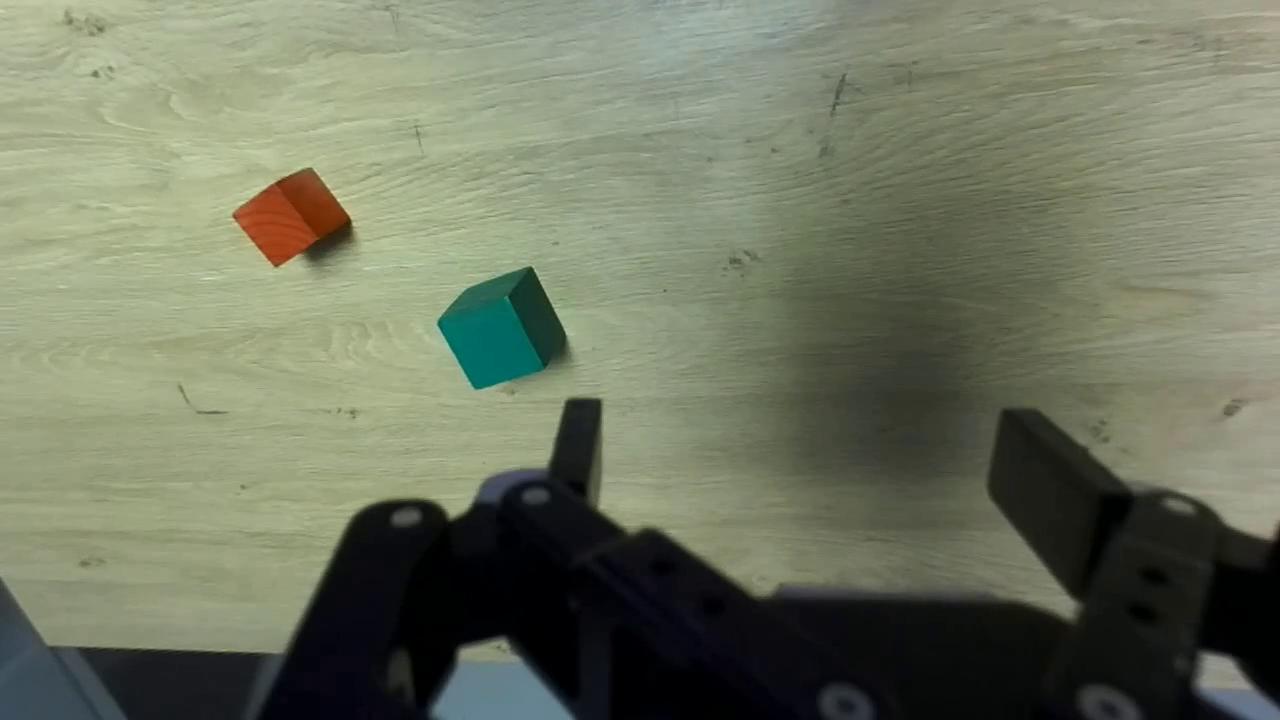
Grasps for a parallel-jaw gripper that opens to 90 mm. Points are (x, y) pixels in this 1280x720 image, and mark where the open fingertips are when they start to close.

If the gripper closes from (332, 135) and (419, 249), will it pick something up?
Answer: No

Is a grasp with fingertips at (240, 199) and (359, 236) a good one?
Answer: Yes

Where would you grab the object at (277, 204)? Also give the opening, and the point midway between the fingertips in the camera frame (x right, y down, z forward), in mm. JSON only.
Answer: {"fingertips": [[284, 153], [306, 265]], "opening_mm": 70, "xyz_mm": [-212, -91, 444]}

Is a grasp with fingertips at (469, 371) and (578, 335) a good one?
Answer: Yes

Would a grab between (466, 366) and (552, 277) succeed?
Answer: Yes

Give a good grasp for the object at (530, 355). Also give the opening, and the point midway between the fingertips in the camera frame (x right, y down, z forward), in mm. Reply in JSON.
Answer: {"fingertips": [[437, 304], [577, 334]], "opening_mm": 88, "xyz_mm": [-85, -26, 451]}

